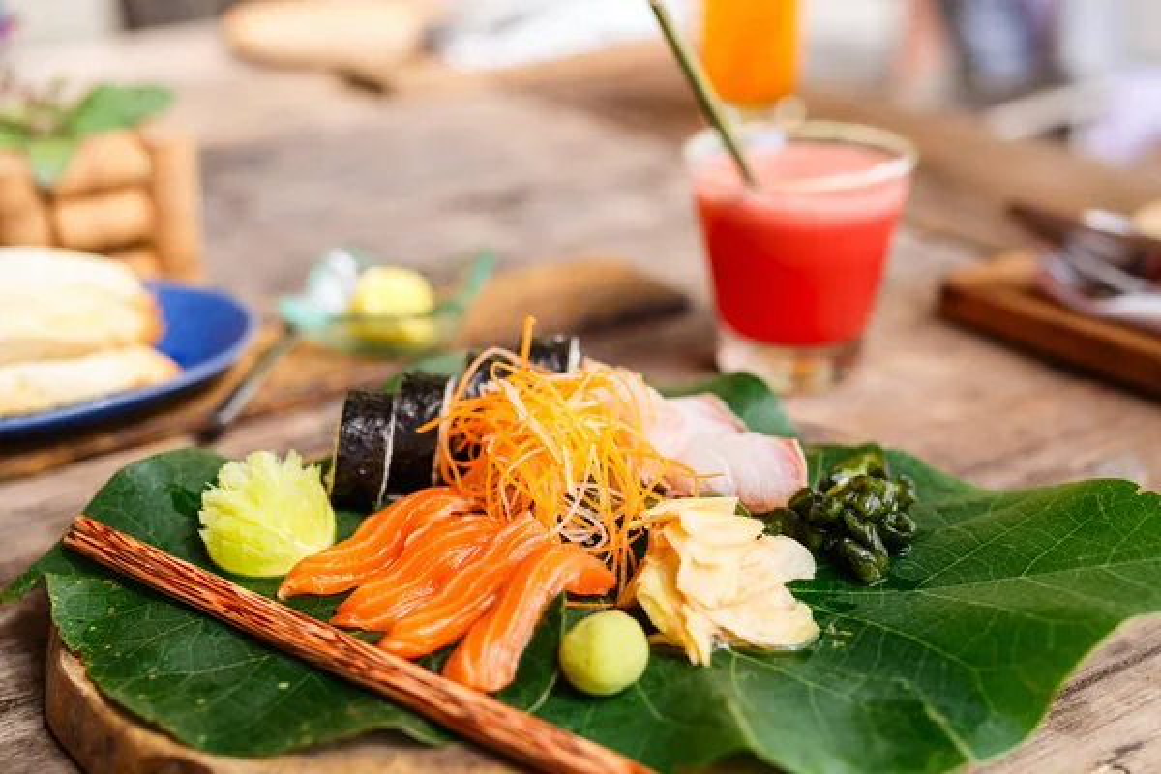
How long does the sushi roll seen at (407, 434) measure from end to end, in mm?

40 mm.

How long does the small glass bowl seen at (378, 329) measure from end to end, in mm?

80 mm.

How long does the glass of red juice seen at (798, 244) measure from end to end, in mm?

107 mm.

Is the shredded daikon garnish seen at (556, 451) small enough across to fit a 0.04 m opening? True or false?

False.

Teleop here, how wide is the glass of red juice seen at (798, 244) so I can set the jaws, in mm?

73 mm.

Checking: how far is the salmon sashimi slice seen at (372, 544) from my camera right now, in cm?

59.9 cm.

